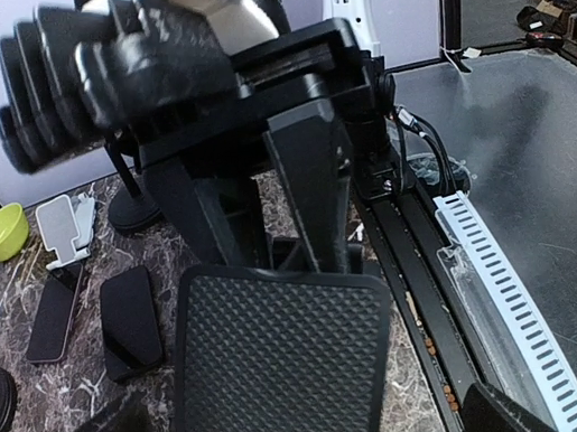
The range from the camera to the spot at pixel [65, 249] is 488 mm.
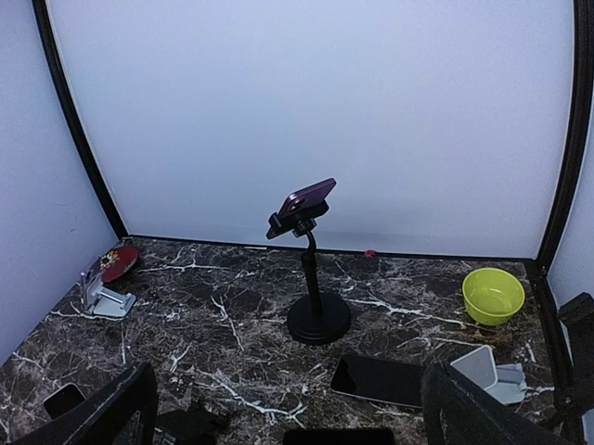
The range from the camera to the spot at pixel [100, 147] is 804 mm.
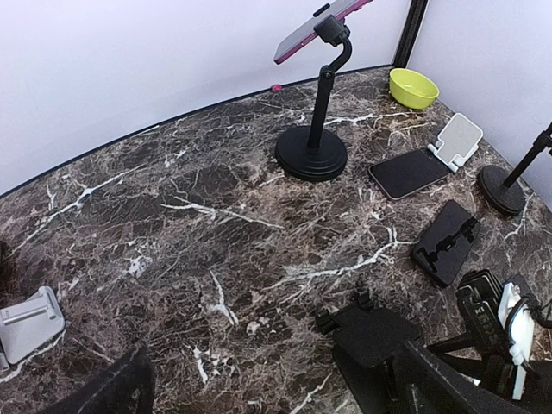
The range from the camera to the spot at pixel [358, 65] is 662 mm.
